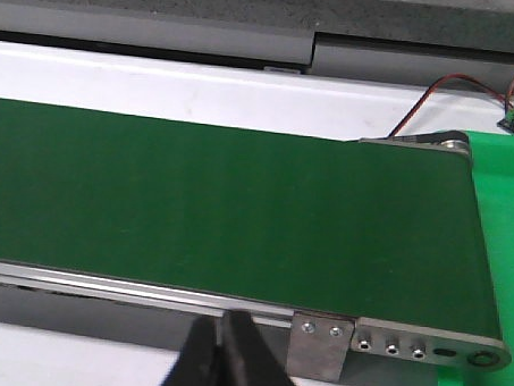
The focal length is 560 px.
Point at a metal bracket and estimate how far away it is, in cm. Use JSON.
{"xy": [319, 342], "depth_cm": 32.0}
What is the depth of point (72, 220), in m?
0.349
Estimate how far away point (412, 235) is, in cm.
34.4
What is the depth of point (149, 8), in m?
0.539
